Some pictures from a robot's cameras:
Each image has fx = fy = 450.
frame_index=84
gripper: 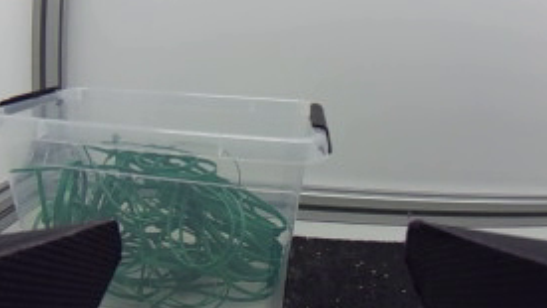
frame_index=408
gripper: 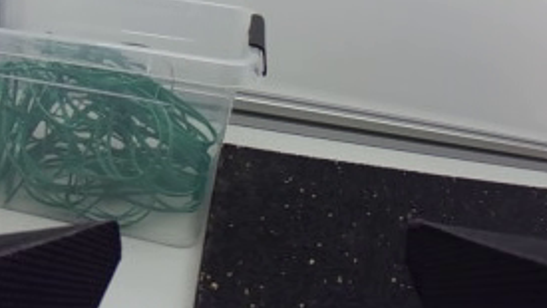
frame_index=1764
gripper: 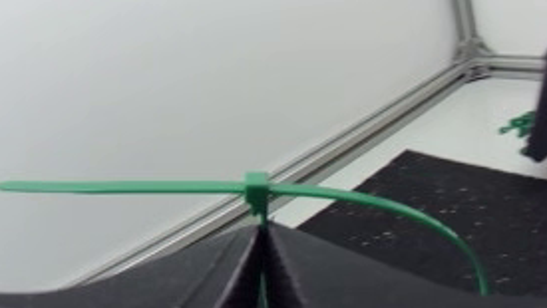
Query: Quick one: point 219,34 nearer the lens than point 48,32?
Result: no
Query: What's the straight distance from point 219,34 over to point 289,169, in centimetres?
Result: about 22.6 cm
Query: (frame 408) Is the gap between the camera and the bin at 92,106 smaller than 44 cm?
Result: yes
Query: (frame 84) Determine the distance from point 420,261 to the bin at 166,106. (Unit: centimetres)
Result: about 41.3 cm
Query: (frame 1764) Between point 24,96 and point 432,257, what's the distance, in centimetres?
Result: about 49.2 cm
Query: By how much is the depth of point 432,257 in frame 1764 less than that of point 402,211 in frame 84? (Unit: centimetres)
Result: 17.0 cm
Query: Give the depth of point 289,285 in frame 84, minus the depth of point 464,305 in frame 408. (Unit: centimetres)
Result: 34.0 cm
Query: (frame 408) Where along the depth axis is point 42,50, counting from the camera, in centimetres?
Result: about 26.7 cm
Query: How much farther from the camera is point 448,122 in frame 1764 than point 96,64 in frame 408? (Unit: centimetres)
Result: 47.2 cm
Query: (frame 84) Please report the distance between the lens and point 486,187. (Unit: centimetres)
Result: about 63.2 cm
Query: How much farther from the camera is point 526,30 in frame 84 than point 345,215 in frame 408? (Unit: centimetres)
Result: 12.3 cm
